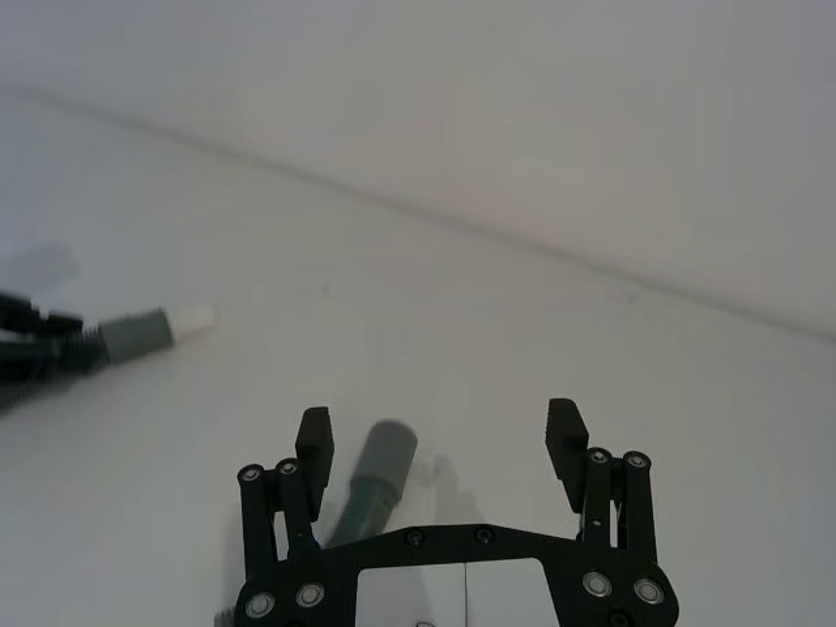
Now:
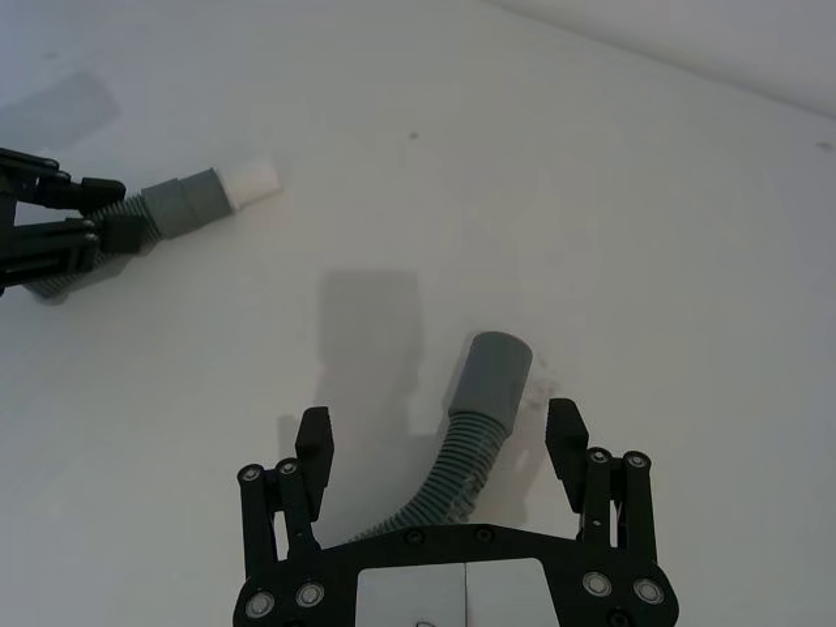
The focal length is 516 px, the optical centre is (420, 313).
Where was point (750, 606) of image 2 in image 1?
out of view
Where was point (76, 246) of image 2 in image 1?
[41, 357]
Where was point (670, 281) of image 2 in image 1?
[522, 387]
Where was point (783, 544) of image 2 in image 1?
hidden
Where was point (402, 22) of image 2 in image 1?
[315, 214]
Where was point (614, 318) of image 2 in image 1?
[481, 415]
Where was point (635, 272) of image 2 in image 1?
[495, 381]
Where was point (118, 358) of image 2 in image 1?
[55, 461]
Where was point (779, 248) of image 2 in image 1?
[598, 362]
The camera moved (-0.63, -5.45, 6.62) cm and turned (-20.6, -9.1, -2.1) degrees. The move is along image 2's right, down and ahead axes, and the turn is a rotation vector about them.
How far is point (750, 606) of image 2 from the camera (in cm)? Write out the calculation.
In image 1: out of view, so can't triangulate
Estimated depth ~ 20.5 cm
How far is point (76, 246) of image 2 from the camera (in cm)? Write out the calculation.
In image 1: (41, 357)
Lens distortion: small
Without the rotation = (41, 357) rotated by (20.6, 9.1, 2.1) degrees = (146, 160)
Disparity in y = 160 - 246 = -86 px
Pixels from centre = 160 - 313 = -153 px
Depth = (focal length * move down - pixels from centre * move ahead) / disparity = (516 * (-5.45) - (-153) * 6.62) / (-86) = (-2812.2 - (-1012.86)) / (-86) = -1799.34 / (-86) = 20.9 cm
